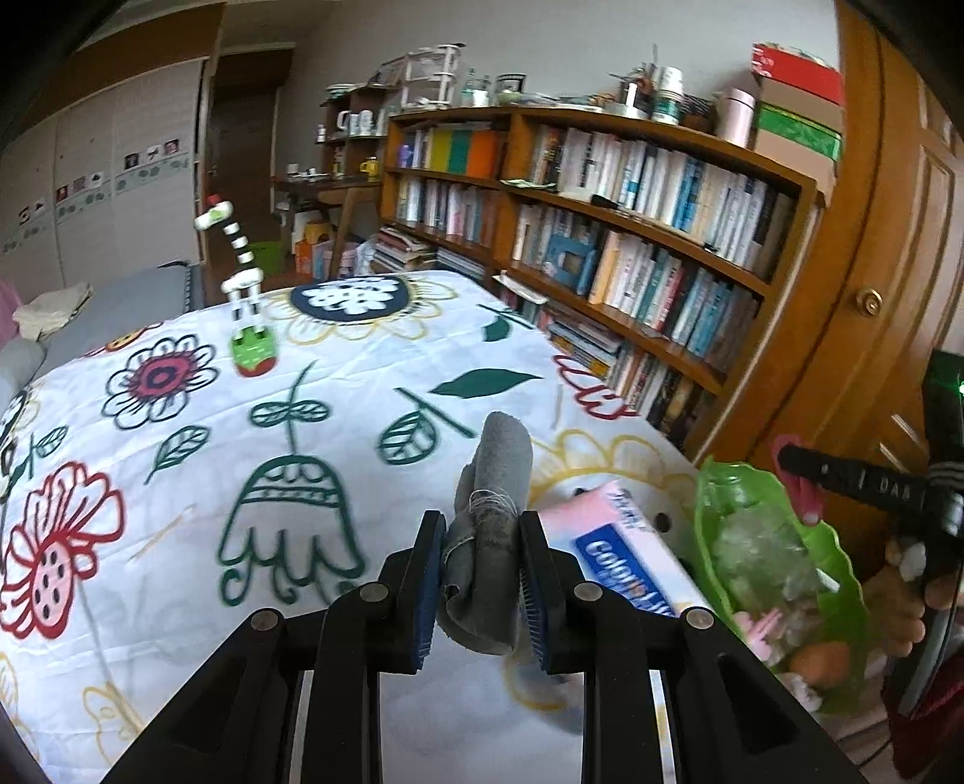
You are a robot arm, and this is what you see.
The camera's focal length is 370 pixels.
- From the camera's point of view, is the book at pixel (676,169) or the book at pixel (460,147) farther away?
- the book at pixel (460,147)
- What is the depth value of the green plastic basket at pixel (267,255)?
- approximately 2.224 metres
